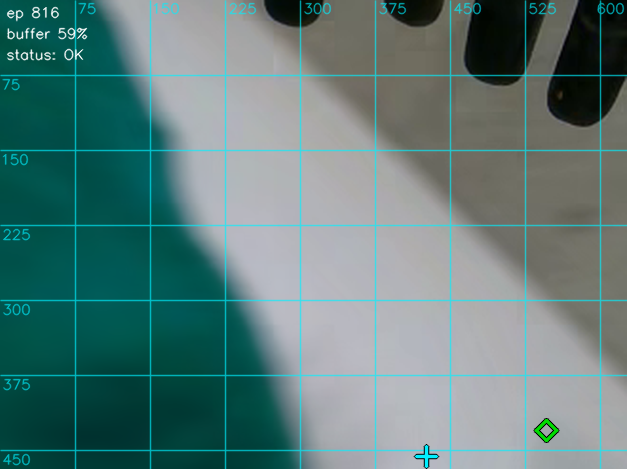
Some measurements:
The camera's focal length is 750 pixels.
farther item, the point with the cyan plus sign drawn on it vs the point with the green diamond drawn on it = point with the green diamond drawn on it
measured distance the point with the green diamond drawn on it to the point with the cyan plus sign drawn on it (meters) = 0.158
